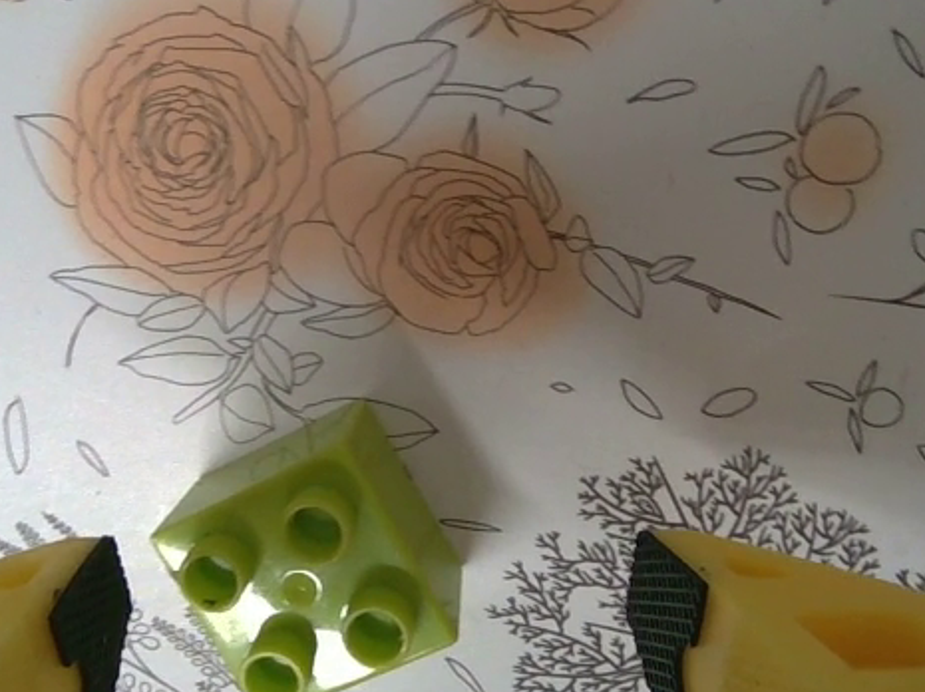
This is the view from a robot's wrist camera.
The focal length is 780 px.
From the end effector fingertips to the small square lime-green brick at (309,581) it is 1.5 cm.
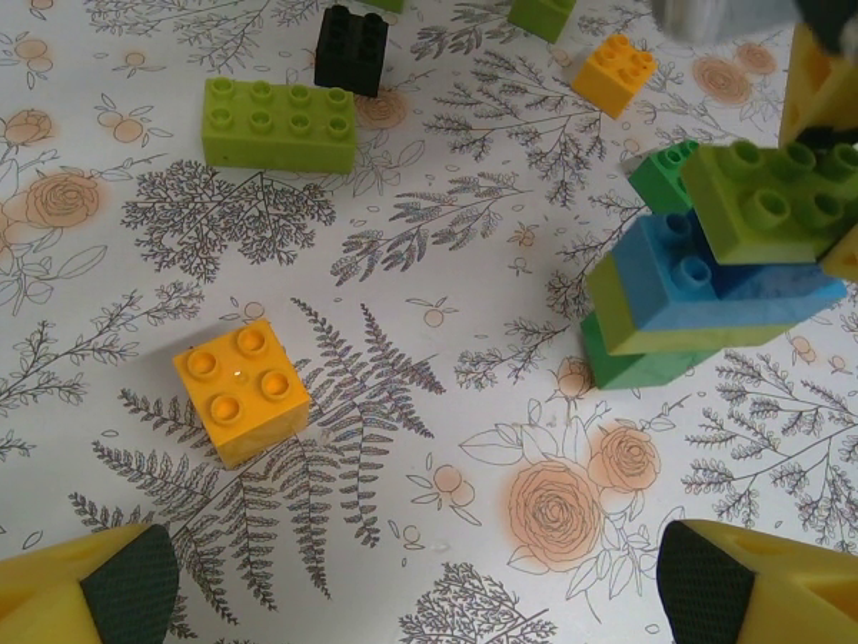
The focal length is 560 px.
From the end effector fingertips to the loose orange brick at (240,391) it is 9.3 cm.
